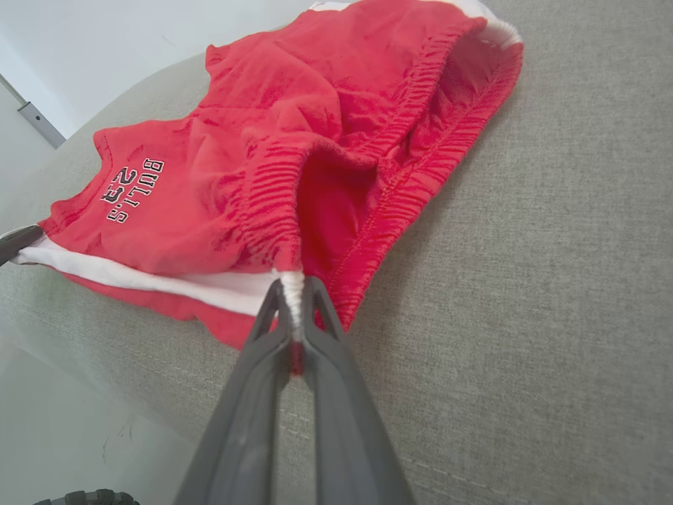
nearer the camera? the point at 425,470 or the point at 48,307
[A] the point at 425,470
[B] the point at 48,307
A
What distance is the point at 156,29 from the camera at?
[A] 337mm
[B] 159mm
[C] 716mm
C
nearer the camera? the point at 650,262 or the point at 52,134
[A] the point at 52,134
[B] the point at 650,262
B
Find out if the point at 382,290 is farther than 200mm from the camera
[A] Yes
[B] No
B
is the point at 491,302 further away than 300mm from cam
[A] No
[B] Yes
A
